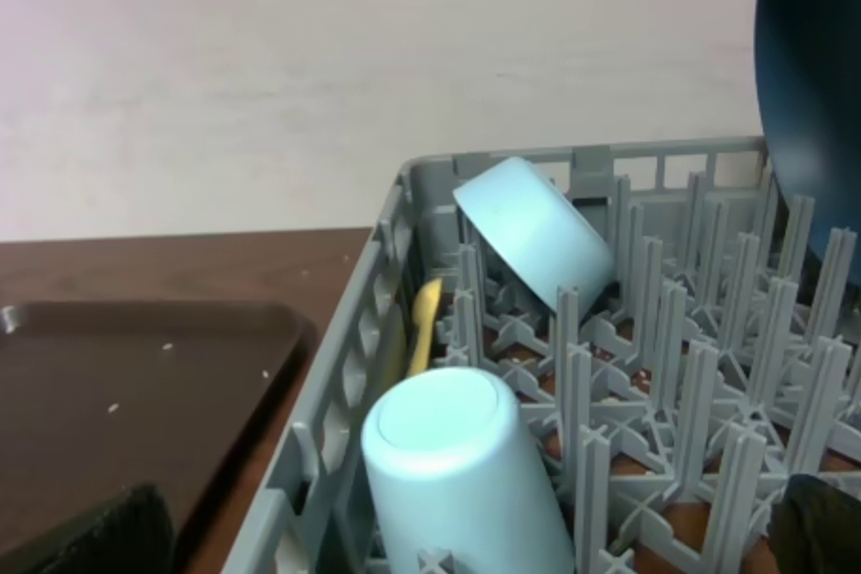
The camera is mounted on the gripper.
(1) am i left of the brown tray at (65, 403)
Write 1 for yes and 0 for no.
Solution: 0
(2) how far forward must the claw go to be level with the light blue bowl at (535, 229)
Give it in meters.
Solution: 0.26 meters
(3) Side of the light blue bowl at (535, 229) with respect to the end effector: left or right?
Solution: Right
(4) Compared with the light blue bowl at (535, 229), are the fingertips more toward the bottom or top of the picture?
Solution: Bottom
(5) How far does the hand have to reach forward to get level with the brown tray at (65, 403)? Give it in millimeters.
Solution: 271 millimeters
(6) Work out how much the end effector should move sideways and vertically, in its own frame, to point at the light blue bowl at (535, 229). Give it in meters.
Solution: 0.04 meters to the right / 0.03 meters down
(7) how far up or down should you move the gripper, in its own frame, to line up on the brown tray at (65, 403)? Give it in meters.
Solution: 0.16 meters down
